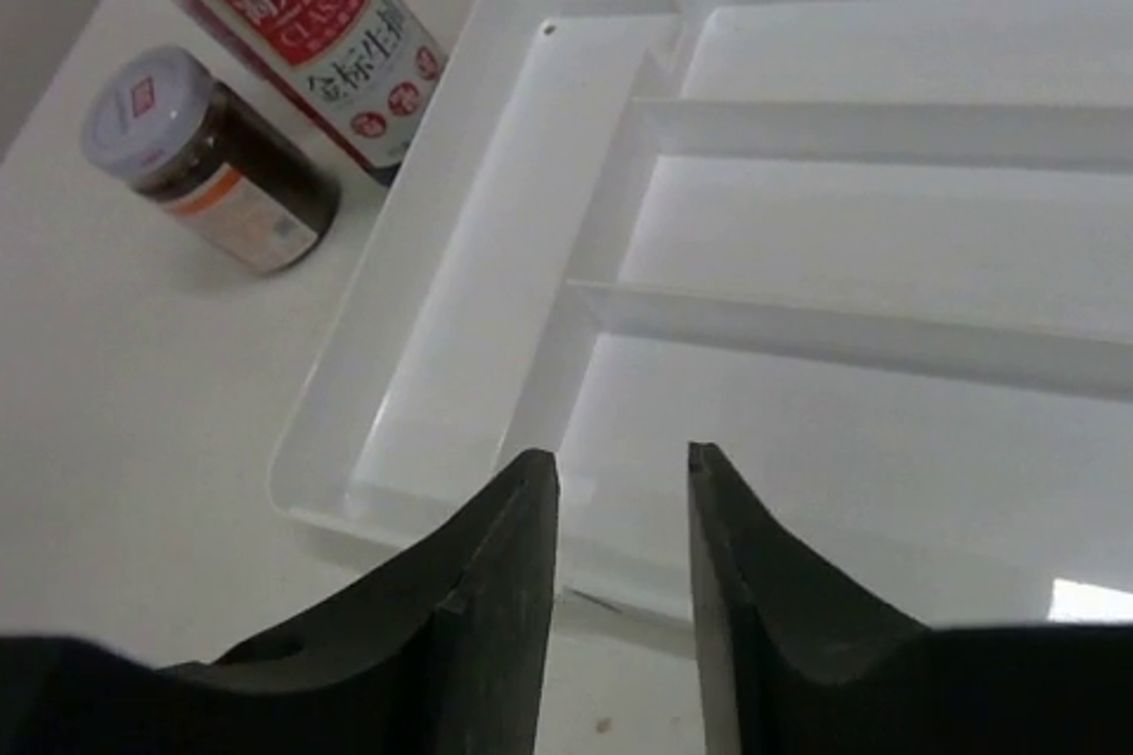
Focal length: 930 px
The physical width of the jar comes out to 59mm.
From the viewpoint of this photo, the jar is 371mm away.
